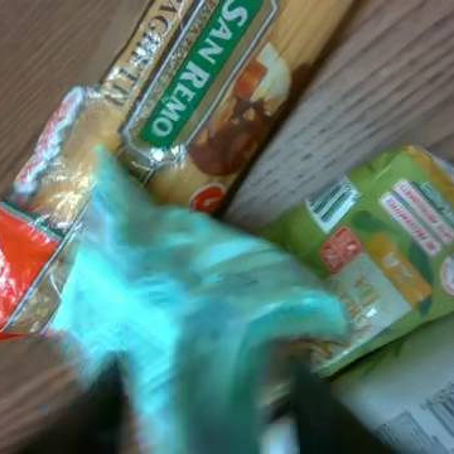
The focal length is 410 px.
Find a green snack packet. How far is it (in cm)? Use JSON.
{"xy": [395, 233], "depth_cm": 13.3}
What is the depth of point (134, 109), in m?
0.159
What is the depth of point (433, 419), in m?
0.132
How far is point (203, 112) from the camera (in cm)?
15.8
